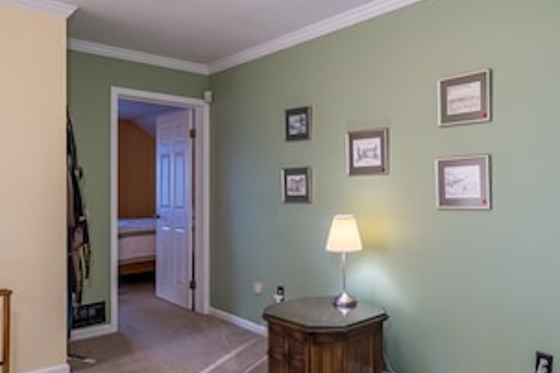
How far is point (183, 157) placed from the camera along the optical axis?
5152 mm

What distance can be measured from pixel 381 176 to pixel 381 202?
171 millimetres

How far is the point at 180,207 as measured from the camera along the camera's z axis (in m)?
5.27

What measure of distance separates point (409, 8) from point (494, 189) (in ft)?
4.16

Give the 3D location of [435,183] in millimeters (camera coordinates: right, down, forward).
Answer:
(933, -15, 2860)

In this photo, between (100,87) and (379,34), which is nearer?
(379,34)

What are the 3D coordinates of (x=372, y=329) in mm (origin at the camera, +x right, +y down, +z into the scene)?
(544, 832, 2794)

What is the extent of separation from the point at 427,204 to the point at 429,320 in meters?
0.70

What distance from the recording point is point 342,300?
3.03 metres

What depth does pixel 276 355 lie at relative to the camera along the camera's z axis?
2.87 meters

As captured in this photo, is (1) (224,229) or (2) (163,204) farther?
(2) (163,204)

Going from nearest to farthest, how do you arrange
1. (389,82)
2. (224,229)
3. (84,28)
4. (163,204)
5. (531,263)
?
(531,263), (389,82), (84,28), (224,229), (163,204)

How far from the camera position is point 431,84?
2.89m

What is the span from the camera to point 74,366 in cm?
354

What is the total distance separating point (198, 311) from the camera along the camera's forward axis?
4.98m

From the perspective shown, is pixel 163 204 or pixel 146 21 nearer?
pixel 146 21

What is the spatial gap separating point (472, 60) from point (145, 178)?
19.5ft

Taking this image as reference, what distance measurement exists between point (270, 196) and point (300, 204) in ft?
1.27

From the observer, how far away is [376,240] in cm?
323

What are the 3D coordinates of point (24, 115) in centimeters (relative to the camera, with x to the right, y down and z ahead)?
(-164, -46, 326)

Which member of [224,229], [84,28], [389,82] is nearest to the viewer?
[389,82]

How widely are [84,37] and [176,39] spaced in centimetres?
75

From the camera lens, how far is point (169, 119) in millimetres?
5405
